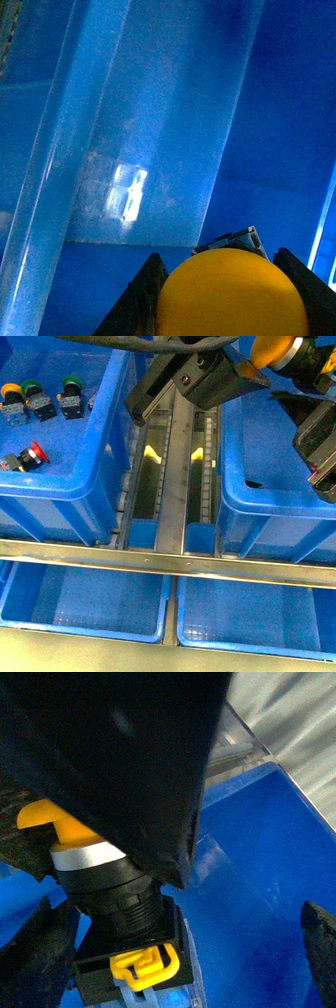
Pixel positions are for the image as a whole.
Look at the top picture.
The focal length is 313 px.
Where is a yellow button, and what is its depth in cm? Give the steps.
Position in the image: (231, 320)
Opposite edges: (157, 311), (305, 311)
Span in pixels = 305 - 157 = 148 px
Real span: about 3.5 cm
Distance = focal length * real span / span in pixels = 313 * 3.5 / 148 = 7.4 cm
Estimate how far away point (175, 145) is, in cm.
39.9
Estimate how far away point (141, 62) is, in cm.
34.0
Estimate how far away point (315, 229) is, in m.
0.39
